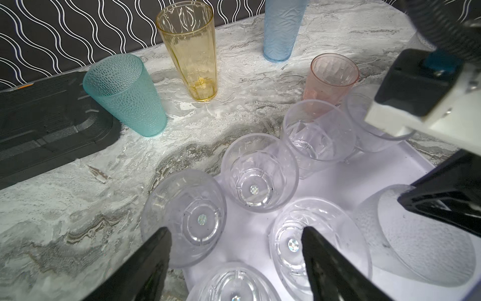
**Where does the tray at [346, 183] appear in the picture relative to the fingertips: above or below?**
Above.

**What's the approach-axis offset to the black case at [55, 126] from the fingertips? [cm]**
17.0 centimetres.

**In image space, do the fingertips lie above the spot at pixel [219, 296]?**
Yes.

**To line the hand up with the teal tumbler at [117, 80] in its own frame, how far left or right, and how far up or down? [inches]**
7.3 inches to the left, 1.9 inches up.

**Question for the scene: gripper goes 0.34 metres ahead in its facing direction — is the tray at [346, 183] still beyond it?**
No.

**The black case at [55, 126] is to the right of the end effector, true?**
No.

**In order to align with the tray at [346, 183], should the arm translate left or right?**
Right.

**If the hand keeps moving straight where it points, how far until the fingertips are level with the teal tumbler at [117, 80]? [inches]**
8.3 inches.

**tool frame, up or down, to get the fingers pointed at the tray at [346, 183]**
Down.

